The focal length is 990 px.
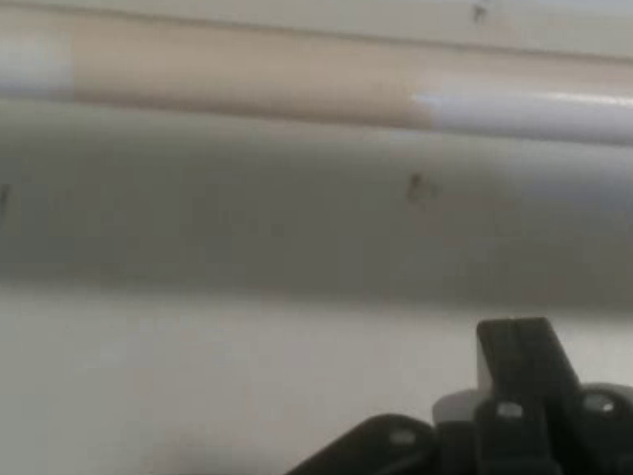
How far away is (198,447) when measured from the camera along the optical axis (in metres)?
0.306

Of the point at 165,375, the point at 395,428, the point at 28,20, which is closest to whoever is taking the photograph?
the point at 395,428

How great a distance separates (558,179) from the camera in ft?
1.116

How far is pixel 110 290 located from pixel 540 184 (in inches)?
5.79

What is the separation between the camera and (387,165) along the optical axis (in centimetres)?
33.2

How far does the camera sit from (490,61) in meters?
0.203

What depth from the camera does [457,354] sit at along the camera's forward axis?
1.062 ft

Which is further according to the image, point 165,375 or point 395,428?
point 165,375

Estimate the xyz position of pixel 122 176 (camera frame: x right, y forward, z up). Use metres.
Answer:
(-0.062, 0.318, 0.019)

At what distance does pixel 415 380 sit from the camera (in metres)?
0.320

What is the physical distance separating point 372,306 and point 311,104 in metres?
0.134

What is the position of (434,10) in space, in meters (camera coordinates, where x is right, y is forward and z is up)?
(0.041, 0.339, 0.078)

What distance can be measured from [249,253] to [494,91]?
0.136 m

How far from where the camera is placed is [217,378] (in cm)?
31.1

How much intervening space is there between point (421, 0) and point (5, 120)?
0.143 meters

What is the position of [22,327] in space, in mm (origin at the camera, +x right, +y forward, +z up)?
(-89, 305, -27)

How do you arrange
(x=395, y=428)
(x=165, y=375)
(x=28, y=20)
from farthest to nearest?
(x=165, y=375), (x=28, y=20), (x=395, y=428)

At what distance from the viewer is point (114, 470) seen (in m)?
0.301

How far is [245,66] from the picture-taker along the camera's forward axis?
7.71 inches

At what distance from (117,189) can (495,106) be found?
152mm

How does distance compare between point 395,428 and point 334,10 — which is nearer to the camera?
point 395,428

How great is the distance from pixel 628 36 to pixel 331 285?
5.45 inches
